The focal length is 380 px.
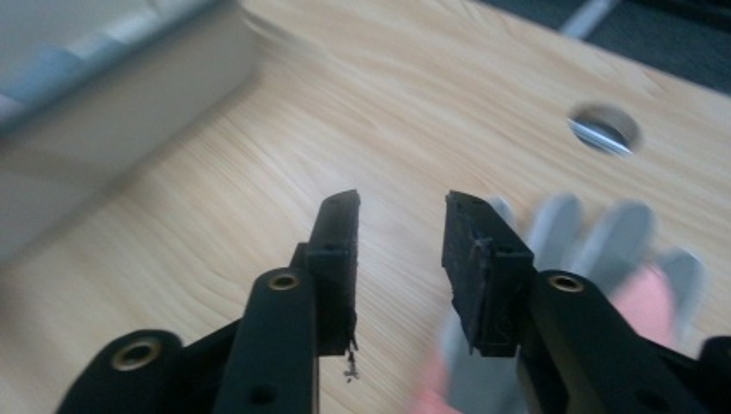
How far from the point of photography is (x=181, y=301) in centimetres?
22.7

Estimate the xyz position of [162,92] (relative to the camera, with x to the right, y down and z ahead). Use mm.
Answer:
(-137, -79, 253)

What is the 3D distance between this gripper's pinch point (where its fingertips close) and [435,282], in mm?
124

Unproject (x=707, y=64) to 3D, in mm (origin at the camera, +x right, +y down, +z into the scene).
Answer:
(1041, -434, 1128)

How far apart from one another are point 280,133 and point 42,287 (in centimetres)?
18.4

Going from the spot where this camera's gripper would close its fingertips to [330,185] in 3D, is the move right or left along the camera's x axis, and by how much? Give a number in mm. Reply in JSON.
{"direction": "left", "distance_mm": 33}

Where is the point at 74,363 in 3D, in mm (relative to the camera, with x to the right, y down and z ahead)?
(-164, 88, 211)

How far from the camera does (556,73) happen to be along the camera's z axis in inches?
12.20

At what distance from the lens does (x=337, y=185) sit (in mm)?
265

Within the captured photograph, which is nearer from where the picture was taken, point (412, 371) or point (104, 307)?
point (412, 371)

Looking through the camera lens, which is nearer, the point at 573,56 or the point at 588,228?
the point at 588,228

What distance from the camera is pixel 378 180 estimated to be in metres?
0.265

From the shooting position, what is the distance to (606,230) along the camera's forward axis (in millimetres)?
202

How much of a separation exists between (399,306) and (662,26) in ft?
5.047

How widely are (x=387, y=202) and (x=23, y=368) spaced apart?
0.233 m

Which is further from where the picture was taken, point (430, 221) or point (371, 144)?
point (371, 144)

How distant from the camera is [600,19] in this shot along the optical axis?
1253 mm

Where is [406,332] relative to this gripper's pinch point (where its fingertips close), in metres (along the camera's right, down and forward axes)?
(0.015, 0.062, 0.099)

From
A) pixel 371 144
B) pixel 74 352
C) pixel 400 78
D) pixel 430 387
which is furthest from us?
pixel 400 78

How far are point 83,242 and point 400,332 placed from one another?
0.716 feet

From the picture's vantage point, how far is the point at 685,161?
25.9cm

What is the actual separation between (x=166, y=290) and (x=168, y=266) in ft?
0.053

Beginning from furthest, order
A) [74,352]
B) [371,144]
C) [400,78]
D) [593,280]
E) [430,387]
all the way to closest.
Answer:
[400,78], [371,144], [74,352], [593,280], [430,387]

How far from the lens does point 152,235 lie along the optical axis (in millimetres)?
250

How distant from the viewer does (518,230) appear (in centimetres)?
23.9

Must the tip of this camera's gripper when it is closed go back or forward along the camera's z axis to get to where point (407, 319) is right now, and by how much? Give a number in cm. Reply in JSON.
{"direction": "forward", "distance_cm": 10.3}

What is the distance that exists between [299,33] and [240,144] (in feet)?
0.451
